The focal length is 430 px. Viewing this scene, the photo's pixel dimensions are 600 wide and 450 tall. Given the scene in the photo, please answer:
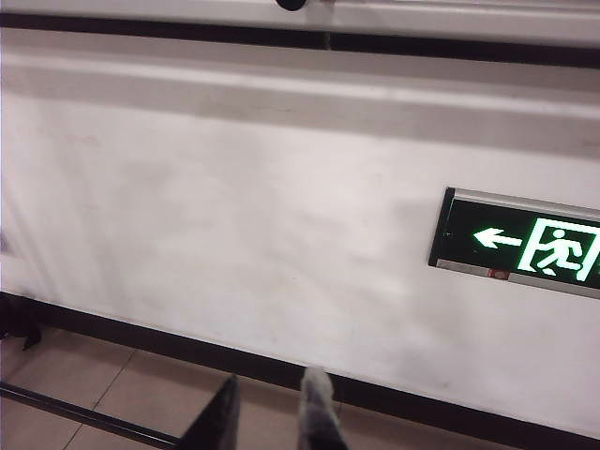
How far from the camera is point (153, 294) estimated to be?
3.222 feet

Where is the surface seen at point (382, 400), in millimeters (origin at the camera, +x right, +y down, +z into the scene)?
(186, 426, 1028)

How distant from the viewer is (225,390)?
0.087 meters

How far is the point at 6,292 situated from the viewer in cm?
118.9

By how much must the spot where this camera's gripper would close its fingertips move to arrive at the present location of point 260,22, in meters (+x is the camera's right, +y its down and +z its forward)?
(-0.018, -0.158, 0.162)

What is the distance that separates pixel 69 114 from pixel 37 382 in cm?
81.0

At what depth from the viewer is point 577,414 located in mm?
869

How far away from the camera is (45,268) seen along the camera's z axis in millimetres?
1042

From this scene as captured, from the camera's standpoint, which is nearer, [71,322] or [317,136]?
[317,136]

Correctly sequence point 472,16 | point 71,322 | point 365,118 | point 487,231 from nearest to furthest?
point 472,16 < point 365,118 < point 487,231 < point 71,322

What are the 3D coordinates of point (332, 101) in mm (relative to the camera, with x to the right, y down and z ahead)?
(35, -157, 549)

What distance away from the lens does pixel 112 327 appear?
117.3 centimetres

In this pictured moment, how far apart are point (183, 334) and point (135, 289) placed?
168 mm

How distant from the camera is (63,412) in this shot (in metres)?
1.053

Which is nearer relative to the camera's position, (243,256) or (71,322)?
(243,256)

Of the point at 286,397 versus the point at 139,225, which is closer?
the point at 139,225

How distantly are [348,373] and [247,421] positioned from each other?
285mm

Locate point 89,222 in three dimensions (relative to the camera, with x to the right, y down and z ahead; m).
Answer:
(-0.441, -0.002, 0.876)

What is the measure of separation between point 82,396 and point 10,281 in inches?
14.10

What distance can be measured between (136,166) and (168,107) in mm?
152

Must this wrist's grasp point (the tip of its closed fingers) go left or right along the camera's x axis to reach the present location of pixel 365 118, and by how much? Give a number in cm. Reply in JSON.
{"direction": "right", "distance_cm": 8.7}

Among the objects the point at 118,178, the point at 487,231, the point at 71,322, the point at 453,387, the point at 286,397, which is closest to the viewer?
the point at 487,231

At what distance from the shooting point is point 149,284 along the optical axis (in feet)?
3.143

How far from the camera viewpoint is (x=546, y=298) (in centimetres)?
69.3

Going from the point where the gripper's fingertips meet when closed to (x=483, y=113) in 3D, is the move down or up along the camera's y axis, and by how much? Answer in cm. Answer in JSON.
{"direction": "up", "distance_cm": 17.0}

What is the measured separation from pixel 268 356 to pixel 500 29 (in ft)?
3.000

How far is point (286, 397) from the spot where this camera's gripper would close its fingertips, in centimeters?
107.3
